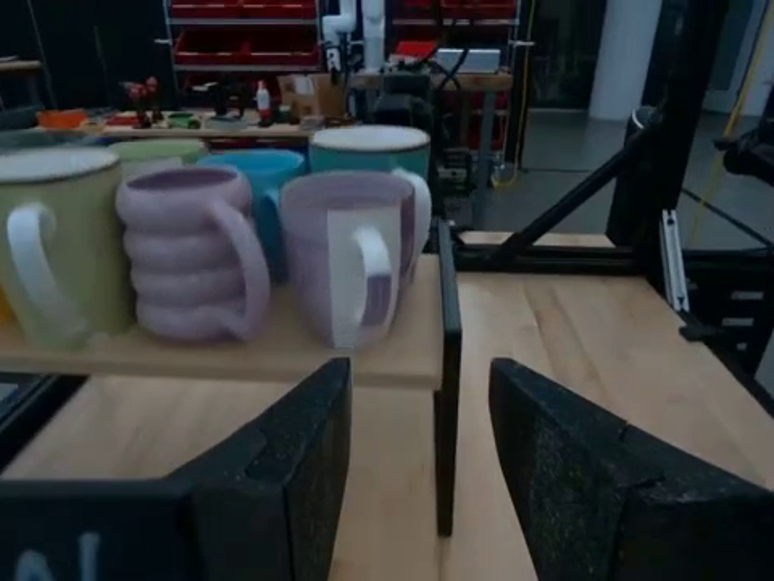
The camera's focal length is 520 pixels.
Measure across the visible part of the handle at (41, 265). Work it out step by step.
True size ~ 8.0 cm
Opposite edges: (22, 205), (61, 328)
Size in pixels = sqrt((61 - 22)**2 + (328 - 205)**2) = 129 px
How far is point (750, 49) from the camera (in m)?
5.096
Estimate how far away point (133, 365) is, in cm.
34.0
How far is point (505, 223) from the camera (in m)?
3.778
